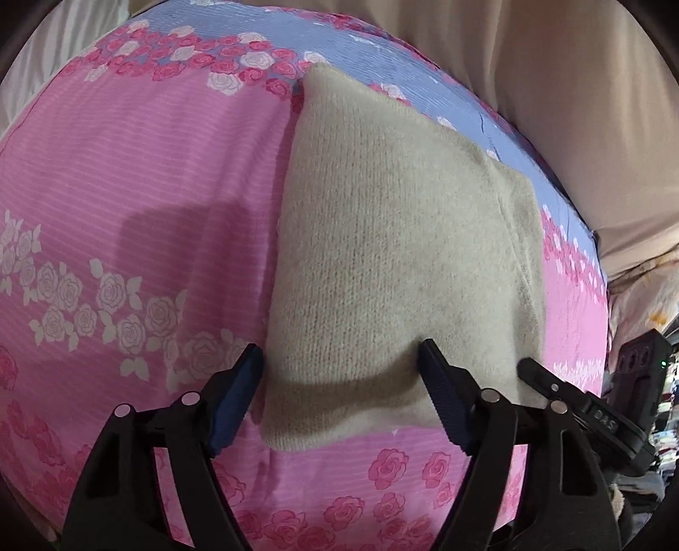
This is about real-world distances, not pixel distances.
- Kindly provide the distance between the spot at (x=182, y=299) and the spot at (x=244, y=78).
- ~201 millimeters
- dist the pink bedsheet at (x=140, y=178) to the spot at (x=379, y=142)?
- Estimated: 156 millimeters.
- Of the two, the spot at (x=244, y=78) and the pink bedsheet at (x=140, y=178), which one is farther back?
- Looks like the spot at (x=244, y=78).
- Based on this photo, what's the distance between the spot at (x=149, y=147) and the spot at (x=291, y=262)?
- Roughly 137 millimeters in a straight line.
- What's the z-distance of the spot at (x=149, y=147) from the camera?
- Around 129 millimeters.
